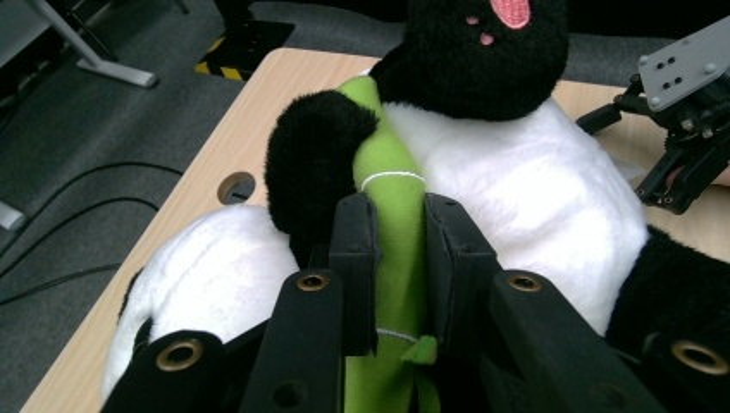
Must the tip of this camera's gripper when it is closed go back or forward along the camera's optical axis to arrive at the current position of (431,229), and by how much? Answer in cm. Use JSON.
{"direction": "back", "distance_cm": 1.7}

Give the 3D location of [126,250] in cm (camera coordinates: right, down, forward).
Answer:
(-79.1, 14.5, 123.1)

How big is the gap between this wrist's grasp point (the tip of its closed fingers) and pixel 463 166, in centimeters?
4.1

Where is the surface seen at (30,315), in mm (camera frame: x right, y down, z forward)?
(-1056, 344, 1170)

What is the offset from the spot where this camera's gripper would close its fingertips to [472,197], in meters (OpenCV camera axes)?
(0.027, -0.011, 0.013)

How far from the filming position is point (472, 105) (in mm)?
139

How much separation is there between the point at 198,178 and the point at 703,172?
510 millimetres

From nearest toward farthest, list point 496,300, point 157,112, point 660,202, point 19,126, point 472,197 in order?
point 496,300 < point 472,197 < point 660,202 < point 157,112 < point 19,126

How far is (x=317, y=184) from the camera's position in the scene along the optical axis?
0.139m

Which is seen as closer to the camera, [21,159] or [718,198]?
[718,198]

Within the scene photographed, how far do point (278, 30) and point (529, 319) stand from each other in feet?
6.056

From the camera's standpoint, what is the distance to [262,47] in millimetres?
1624

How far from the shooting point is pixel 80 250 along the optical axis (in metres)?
1.265

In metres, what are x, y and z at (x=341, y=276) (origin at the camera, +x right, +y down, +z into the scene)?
(-0.005, 0.014, 0.077)

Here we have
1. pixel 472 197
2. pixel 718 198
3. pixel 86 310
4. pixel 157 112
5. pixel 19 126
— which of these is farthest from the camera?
pixel 19 126

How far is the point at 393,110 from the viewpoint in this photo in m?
0.163

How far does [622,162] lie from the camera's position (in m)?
0.363

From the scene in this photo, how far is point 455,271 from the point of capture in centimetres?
7.7

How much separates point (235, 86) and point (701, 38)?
1548mm

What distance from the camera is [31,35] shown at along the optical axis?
1.535 metres

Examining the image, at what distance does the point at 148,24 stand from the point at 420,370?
7.799ft

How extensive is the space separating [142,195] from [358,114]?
1445 mm

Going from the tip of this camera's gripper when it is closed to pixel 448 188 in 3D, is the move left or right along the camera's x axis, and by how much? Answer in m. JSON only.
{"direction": "right", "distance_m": 0.020}

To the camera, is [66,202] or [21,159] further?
[21,159]

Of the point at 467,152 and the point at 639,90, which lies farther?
the point at 639,90

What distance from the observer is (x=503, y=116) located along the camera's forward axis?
0.465 feet
